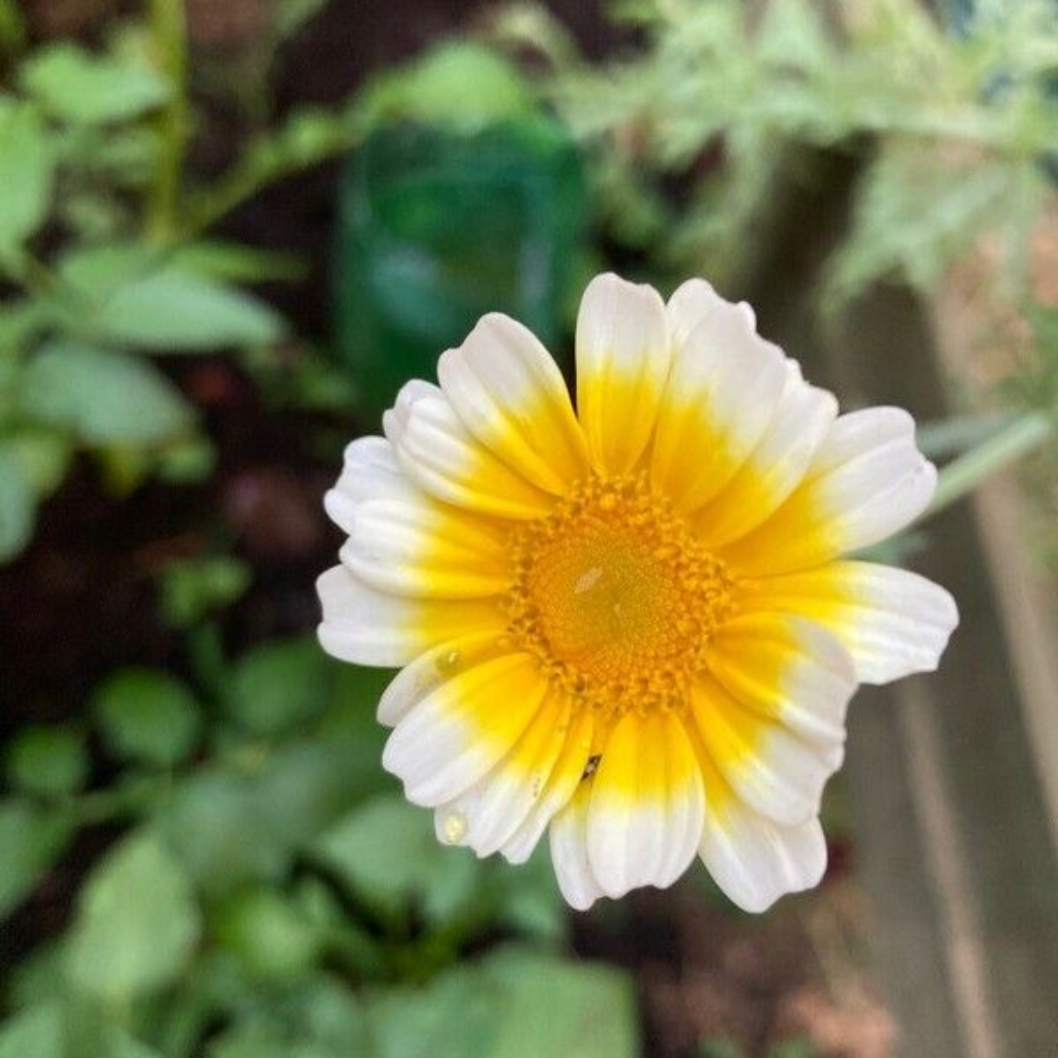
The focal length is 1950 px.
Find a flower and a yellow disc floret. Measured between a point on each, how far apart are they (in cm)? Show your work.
Flower: at (630, 593), depth: about 15.8 cm
Yellow disc floret: at (616, 595), depth: about 15.9 cm
Offset across the image: about 0.1 cm
Depth offset = 15.9 - 15.8 = 0.1 cm
Total distance = sqrt(offset across the image^2 + depth offset^2) = sqrt(0.1^2 + 0.1^2) = 0.1 cm
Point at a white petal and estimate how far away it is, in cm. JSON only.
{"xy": [866, 614], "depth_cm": 14.8}
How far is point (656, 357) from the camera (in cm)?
14.9
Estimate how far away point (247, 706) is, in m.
0.23
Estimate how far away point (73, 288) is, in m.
0.21
